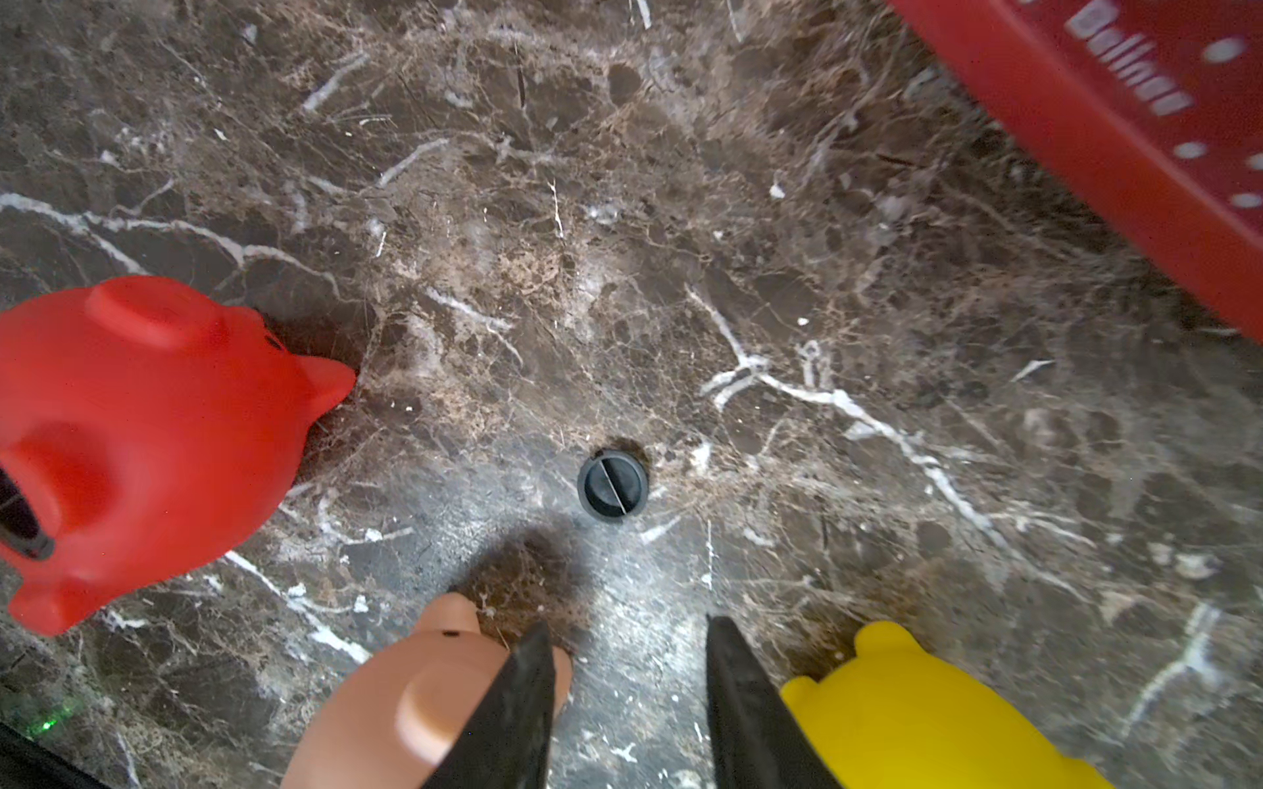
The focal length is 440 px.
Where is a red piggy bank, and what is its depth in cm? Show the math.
Location: (160, 406)
Endpoints: (177, 282), (177, 574)
Size in pixels = 574 - 282 = 292 px
True size: about 10.9 cm
Depth = focal length * true size / size in pixels = 440 * 10.9 / 292 = 16.4 cm
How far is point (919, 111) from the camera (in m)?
0.194
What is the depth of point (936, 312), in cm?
20.1
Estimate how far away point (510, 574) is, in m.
0.236
